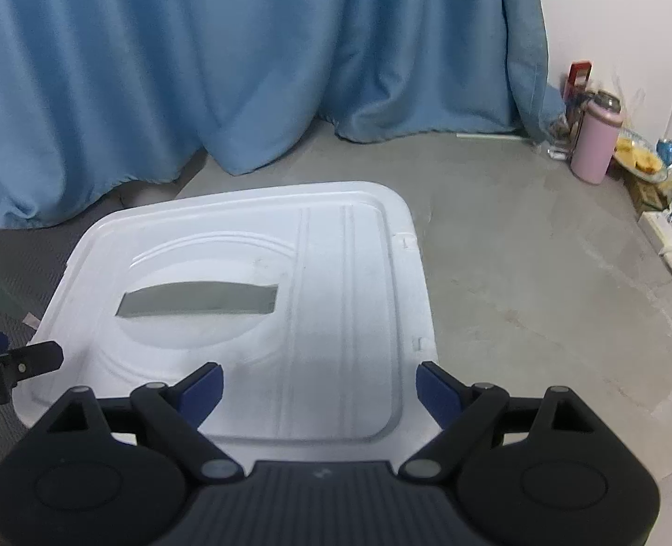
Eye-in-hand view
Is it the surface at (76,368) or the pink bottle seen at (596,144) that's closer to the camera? The surface at (76,368), I think.
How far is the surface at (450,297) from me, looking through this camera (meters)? It's 0.411 meters away.
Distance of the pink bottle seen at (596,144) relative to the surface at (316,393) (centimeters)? Roughly 67.6 centimeters.
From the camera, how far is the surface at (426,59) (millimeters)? Close to 581 millimeters.
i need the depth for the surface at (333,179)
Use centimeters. 60.5 centimeters from the camera.
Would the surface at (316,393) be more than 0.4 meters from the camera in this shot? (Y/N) N
